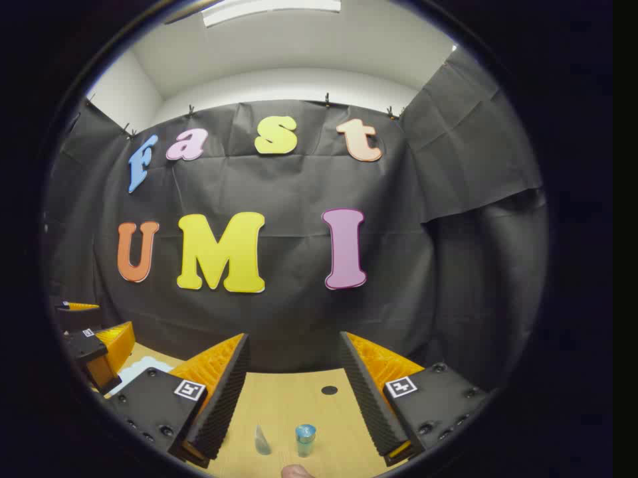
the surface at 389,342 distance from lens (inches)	31.2
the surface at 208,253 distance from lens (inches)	28.9
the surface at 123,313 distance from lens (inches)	25.4
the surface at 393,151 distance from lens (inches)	36.6
